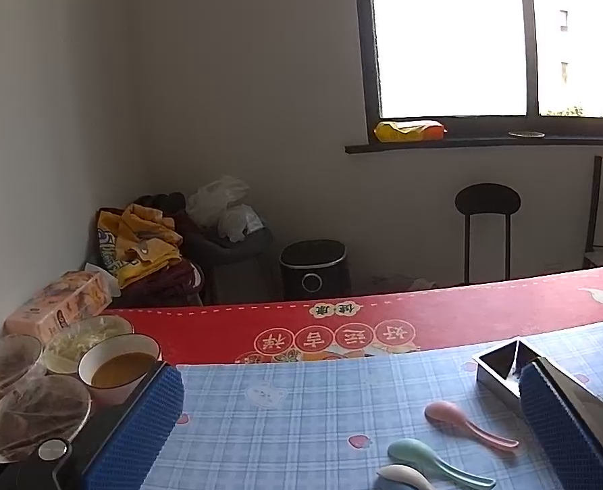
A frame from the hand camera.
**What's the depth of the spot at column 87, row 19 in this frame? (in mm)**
~1062 millimeters

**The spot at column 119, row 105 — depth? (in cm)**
~131.7 centimeters

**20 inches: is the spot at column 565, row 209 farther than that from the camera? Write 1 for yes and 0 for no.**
1

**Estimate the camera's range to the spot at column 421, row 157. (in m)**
~1.428 meters

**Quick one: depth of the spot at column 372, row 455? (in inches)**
~18.5 inches

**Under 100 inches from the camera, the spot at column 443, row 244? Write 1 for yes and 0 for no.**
1

